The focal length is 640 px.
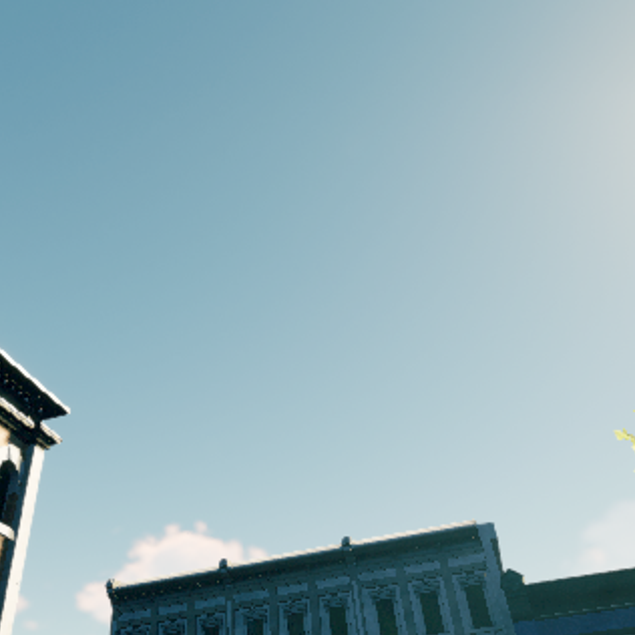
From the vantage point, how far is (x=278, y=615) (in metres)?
24.2

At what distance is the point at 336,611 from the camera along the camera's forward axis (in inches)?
940

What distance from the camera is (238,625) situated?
24.4 m

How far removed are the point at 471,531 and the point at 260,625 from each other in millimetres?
8685

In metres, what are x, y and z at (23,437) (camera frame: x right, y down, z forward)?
(-5.56, 2.24, 11.66)

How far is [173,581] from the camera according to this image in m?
25.4

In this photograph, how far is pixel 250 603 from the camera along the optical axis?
24630 millimetres

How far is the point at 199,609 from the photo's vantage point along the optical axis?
25.0m

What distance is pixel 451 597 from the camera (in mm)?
23026

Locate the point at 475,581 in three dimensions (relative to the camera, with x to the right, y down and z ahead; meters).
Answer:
(5.47, 9.38, 23.27)

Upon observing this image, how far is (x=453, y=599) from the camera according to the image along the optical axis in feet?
75.4

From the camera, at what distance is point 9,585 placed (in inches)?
401

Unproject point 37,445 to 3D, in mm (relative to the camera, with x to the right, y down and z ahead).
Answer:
(-5371, 2422, 11840)

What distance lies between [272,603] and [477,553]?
7.89m
